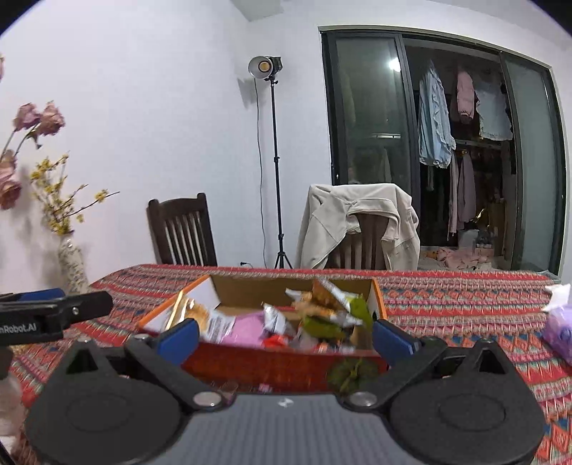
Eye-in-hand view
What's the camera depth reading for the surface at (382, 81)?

The camera is 1.69 m from the surface at (382, 81).

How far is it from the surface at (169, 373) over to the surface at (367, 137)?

Best guess: 2.17 m.

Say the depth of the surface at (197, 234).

1.24 m, roughly.

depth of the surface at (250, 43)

The camera is 1.60 m from the surface at (250, 43).

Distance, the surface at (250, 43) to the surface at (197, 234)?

The distance is about 1.66 m.

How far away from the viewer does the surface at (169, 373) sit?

The depth is 0.06 m.

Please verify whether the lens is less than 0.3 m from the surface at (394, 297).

no

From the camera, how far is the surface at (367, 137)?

Roughly 1.88 m.

